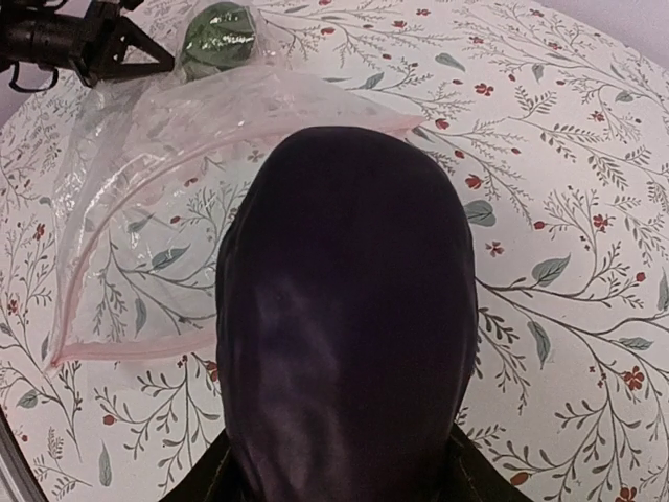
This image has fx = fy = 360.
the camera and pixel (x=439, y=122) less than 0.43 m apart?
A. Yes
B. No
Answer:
A
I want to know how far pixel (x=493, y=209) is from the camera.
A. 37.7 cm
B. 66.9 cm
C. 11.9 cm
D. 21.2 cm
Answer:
D
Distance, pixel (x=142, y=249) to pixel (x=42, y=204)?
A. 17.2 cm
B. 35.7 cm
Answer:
A
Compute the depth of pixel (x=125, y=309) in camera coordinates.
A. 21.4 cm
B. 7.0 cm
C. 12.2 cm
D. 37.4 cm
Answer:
A
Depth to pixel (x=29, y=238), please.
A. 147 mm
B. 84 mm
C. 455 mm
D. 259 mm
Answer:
D
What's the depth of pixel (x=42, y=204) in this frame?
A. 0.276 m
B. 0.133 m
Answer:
A
